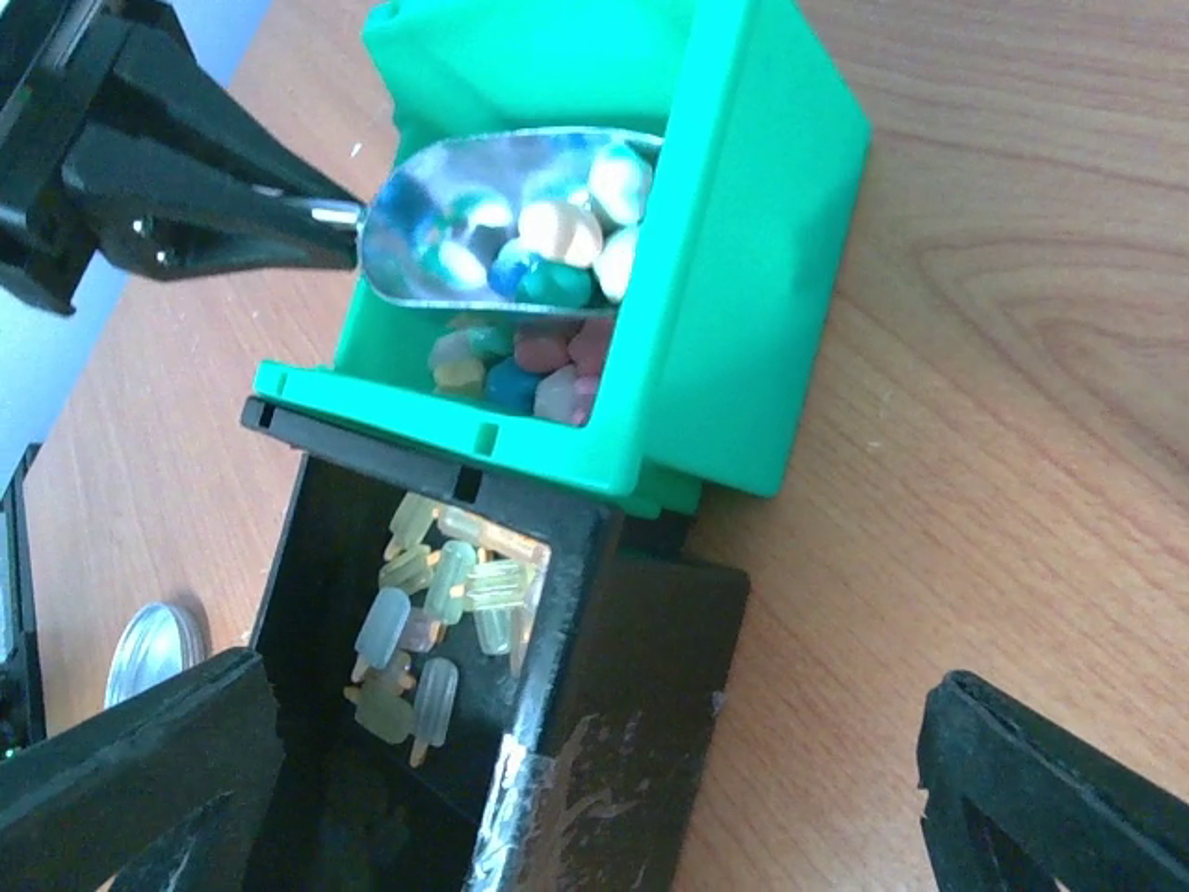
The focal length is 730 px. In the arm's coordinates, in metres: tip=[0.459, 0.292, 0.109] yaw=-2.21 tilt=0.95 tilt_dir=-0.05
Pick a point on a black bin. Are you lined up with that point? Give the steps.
Black bin: at (560, 785)
Spot straight below the gripper: (857, 690)
Offset right in the image ≈ -0.031 m
Offset up in the image ≈ -0.015 m
Image right, in the arm's axes = (cos(yaw), sin(yaw)) = (cos(-2.21), sin(-2.21)) = (-0.597, -0.803)
Image up, in the arm's axes = (-sin(yaw), cos(yaw)) = (0.803, -0.597)
Move = offset right * image right + offset up * image up = -0.031 * (-0.597, -0.803) + (-0.015) * (0.803, -0.597) = (0.006, 0.034) m
Target = tip + move = (0.459, 0.292) + (0.006, 0.034) = (0.465, 0.326) m
Distance to move = sqrt(0.006^2 + 0.034^2) = 0.035 m
Lined up (within 0.02 m)? 0.035 >= 0.02, so no
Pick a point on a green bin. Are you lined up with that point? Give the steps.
Green bin: at (766, 131)
Spot straight below the gripper: (857, 690)
Offset right in the image ≈ 0.012 m (measured parallel to the ground, though from here the point appears left of the landing spot)
Offset up in the image ≈ 0.109 m
Image right, in the arm's axes = (cos(yaw), sin(yaw)) = (cos(-2.21), sin(-2.21)) = (-0.597, -0.803)
Image up, in the arm's axes = (-sin(yaw), cos(yaw)) = (0.803, -0.597)
Move = offset right * image right + offset up * image up = 0.012 * (-0.597, -0.803) + 0.109 * (0.803, -0.597) = (0.080, -0.075) m
Target = tip + move = (0.459, 0.292) + (0.080, -0.075) = (0.539, 0.217) m
Distance to move = sqrt(0.080^2 + (-0.075)^2) = 0.110 m
Lined up (within 0.02 m)? 0.110 >= 0.02, so no
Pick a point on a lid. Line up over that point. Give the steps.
Lid: at (162, 642)
Spot straight below the gripper: (857, 690)
Offset right in the image ≈ -0.354 m
Offset up in the image ≈ 0.014 m
Image right, in the arm's axes = (cos(yaw), sin(yaw)) = (cos(-2.21), sin(-2.21)) = (-0.597, -0.803)
Image up, in the arm's axes = (-sin(yaw), cos(yaw)) = (0.803, -0.597)
Move = offset right * image right + offset up * image up = -0.354 * (-0.597, -0.803) + 0.014 * (0.803, -0.597) = (0.223, 0.276) m
Target = tip + move = (0.459, 0.292) + (0.223, 0.276) = (0.682, 0.568) m
Distance to move = sqrt(0.223^2 + 0.276^2) = 0.355 m
Lined up already (within 0.02 m)? 0.355 >= 0.02, so no
